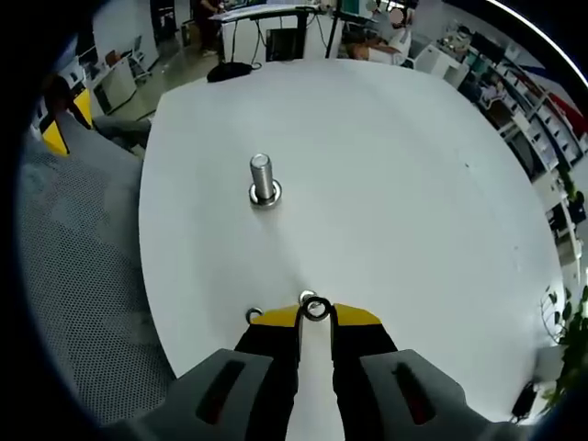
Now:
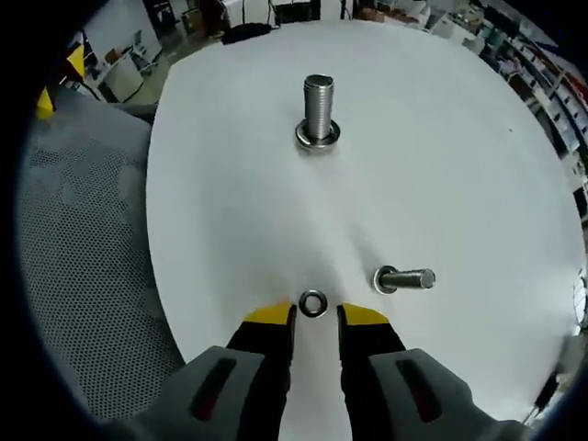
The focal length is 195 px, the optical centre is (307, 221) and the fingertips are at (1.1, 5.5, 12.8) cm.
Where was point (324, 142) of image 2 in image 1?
[269, 201]
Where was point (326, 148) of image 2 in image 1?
[271, 205]
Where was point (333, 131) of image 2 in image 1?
[276, 191]
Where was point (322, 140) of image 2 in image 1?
[267, 199]
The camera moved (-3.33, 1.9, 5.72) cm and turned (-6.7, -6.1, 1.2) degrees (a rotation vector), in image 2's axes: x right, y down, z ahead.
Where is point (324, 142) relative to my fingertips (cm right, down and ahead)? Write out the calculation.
Match in image 1: (269, 201)
Lens distortion: too large to triangulate
Depth ~ 14.6 cm
Right of the camera ~ 1.4 cm
Down from the camera ~ -6.3 cm
Offset = (right, down, depth) - fingertips = (1.4, -6.3, 14.6) - (1.1, 5.5, 12.8) = (0.3, -11.8, 1.8) cm
Would the fingertips close on that exact spot? no
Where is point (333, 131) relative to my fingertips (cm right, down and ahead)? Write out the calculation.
Match in image 1: (276, 191)
Lens distortion: too large to triangulate
Depth ~ 14.8 cm
Right of the camera ~ 2.1 cm
Down from the camera ~ -7.4 cm
Offset = (right, down, depth) - fingertips = (2.1, -7.4, 14.8) - (1.1, 5.5, 12.8) = (1.0, -12.9, 2.0) cm
Would the fingertips close on that exact spot? no
